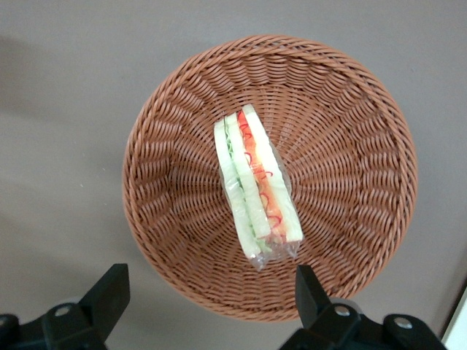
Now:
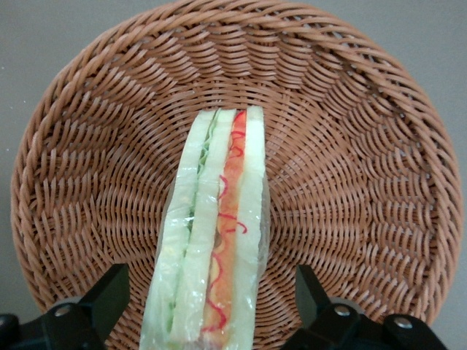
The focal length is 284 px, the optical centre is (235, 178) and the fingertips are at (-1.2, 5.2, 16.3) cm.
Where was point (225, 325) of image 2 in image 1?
[282, 221]
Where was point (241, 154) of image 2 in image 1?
[251, 135]
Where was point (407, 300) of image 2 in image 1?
[387, 223]
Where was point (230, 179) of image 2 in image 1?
[251, 151]
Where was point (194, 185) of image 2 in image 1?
[232, 164]
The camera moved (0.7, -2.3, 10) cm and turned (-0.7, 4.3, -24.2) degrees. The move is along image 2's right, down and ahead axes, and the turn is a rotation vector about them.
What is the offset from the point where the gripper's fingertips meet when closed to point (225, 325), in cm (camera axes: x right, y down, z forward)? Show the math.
Same point in image 1: (282, 221)
Lens distortion: small
Corrected for the turn = (282, 221) rotated by (0.7, -4.3, 24.2) degrees = (240, 228)
Shift in y = 228 - 325 = -97 px
Pixels from centre = 228 - 178 = 50 px
Depth = (focal length * move down - pixels from centre * move ahead) / shift = (284 * (-2.3) - 50 * 10) / (-97) = (-653.2 - 500) / (-97) = -1153.2 / (-97) = 11.9 cm
Right of the camera = (x - centre x) * depth / focal length = (225 - 235) * 11.9 / 284 = -0.4 cm
Down from the camera = (y - centre y) * depth / focal length = (325 - 178) * 11.9 / 284 = 6.2 cm
From the fingertips = (right, down, depth) - fingertips = (-0.4, 6.2, 11.9) - (-1.2, 5.2, 16.3) = (0.8, 1.0, -4.4) cm
Is that point where the fingertips would close? maybe
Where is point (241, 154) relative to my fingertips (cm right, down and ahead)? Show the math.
Same point in image 1: (251, 135)
Lens distortion: small
Corrected for the turn = (251, 135) rotated by (0.7, -4.3, 24.2) degrees = (247, 138)
Shift in y = 138 - 154 = -16 px
Pixels from centre = 138 - 178 = -40 px
Depth = (focal length * move down - pixels from centre * move ahead) / shift = (284 * (-2.3) - (-40) * 10) / (-16) = (-653.2 - (-400)) / (-16) = -253.2 / (-16) = 15.8 cm
Right of the camera = (x - centre x) * depth / focal length = (241 - 235) * 15.8 / 284 = 0.3 cm
Down from the camera = (y - centre y) * depth / focal length = (154 - 178) * 15.8 / 284 = -1.3 cm
From the fingertips = (right, down, depth) - fingertips = (0.3, -1.3, 15.8) - (-1.2, 5.2, 16.3) = (1.5, -6.5, -0.5) cm
Is that point where the fingertips would close? no
